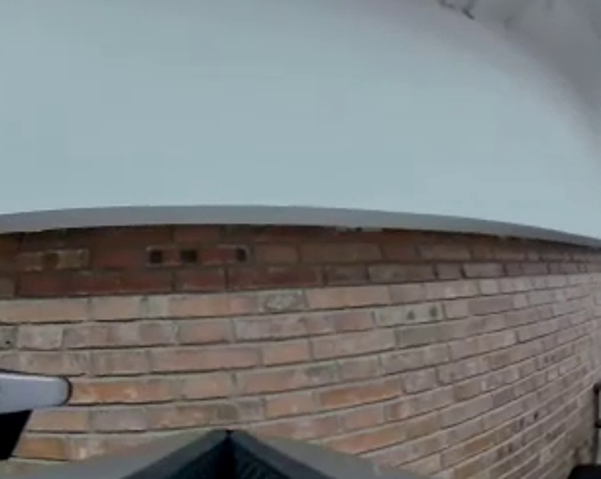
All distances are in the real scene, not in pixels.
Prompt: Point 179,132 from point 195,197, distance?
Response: Approx. 161 mm.

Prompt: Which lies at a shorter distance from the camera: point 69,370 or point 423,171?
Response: Point 69,370.

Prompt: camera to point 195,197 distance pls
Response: Approx. 537 mm.

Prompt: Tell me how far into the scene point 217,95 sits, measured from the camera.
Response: Approx. 648 mm.

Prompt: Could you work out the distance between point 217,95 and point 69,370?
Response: Approx. 691 mm.

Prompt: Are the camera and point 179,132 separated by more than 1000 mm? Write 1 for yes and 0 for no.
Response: 0

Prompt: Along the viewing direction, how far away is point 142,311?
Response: Approx. 548 mm.

